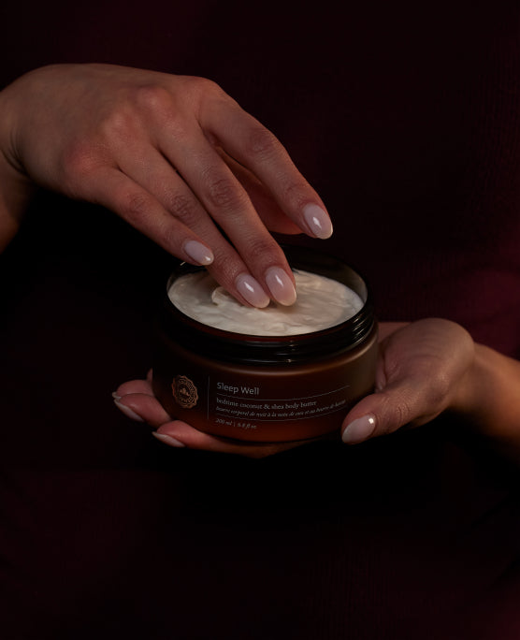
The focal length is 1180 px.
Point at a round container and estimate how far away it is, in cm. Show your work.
Pixel: (267, 369)
Opposite edges: (152, 384), (375, 352)
Apparent size = sqrt((375 - 152)^2 + (384 - 352)^2) = 225 px
True size ≈ 9.7 cm
Depth = focal length * true size / apparent size = 1180 * 9.7 / 225 = 50.9 cm
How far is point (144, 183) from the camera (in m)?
0.526
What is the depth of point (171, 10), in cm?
61.2
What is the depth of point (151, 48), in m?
0.617
